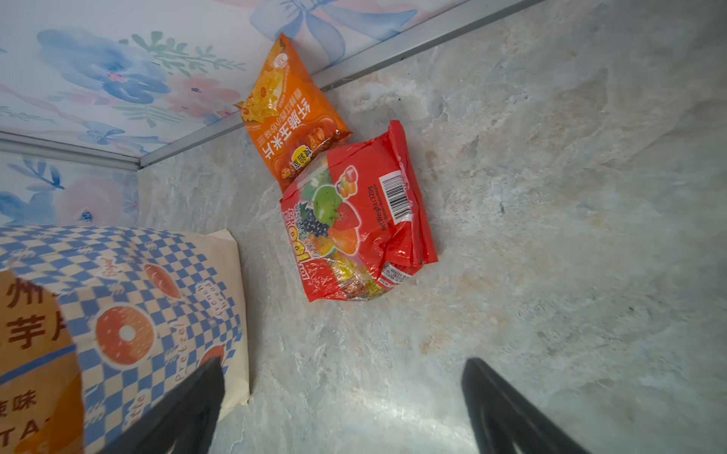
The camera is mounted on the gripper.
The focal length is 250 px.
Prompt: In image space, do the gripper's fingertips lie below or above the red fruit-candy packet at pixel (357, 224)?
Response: Below

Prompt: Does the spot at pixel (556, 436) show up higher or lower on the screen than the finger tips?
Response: Lower

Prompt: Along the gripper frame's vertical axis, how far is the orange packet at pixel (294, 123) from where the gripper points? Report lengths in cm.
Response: 5.5 up

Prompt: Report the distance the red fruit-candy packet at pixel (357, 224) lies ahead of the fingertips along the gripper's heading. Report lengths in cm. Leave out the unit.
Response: 15.8

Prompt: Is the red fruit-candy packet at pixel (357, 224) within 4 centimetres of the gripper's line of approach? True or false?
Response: True

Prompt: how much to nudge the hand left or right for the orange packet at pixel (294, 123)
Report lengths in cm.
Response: 6.7 to the left

